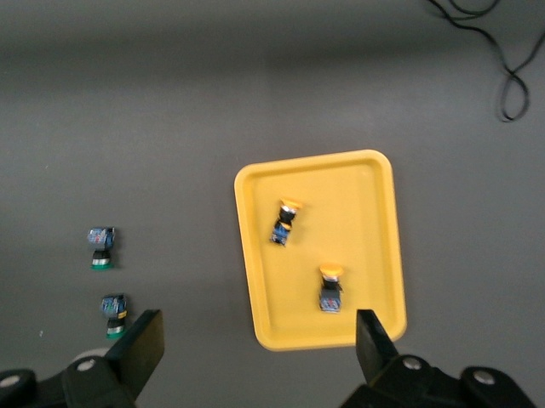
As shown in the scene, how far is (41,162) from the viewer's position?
0.629m

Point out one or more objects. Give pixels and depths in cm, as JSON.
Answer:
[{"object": "yellow tray", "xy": [366, 221], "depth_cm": 58.2}]

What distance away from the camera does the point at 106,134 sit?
0.611 m

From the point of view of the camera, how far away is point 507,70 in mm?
535

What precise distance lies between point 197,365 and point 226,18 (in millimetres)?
647

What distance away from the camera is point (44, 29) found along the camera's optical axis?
0.602 m

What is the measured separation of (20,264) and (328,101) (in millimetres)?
680

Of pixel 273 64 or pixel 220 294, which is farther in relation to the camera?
pixel 220 294

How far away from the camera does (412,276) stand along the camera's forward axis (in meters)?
0.585

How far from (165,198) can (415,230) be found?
1.490 feet

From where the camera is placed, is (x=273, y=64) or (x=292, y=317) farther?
(x=292, y=317)

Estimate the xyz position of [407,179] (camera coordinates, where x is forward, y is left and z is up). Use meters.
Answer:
(0.569, -0.230, 0.044)

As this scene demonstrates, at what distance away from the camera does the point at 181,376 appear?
2.120 feet

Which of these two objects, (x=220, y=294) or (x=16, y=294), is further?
(x=16, y=294)

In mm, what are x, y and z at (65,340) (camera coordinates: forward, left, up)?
(664, 425, -276)

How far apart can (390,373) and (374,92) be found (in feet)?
1.760

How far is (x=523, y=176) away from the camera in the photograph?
55.0 cm

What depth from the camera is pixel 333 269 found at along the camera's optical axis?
589 mm
